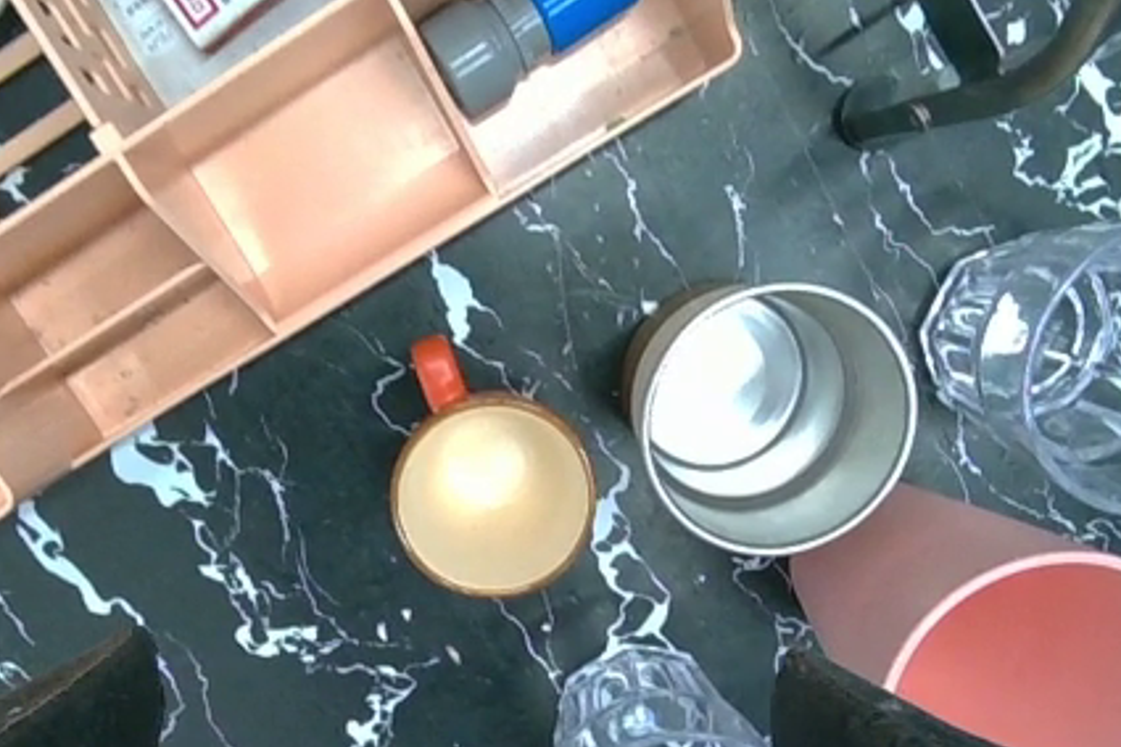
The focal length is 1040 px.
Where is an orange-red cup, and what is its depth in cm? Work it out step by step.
Location: (494, 487)
Edge pixels: (477, 595), (509, 395)
Apparent size = √((509 - 477)² + (595 - 395)²) = 203 px
True size ≈ 6.5 cm
Distance from the camera = focal length · true size / apparent size = 1040 · 6.5 / 203 = 33.3 cm
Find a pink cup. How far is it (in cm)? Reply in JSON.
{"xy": [1056, 650], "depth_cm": 31.7}
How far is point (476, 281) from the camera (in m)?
0.358
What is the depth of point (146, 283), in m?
0.347
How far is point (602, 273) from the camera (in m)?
0.357
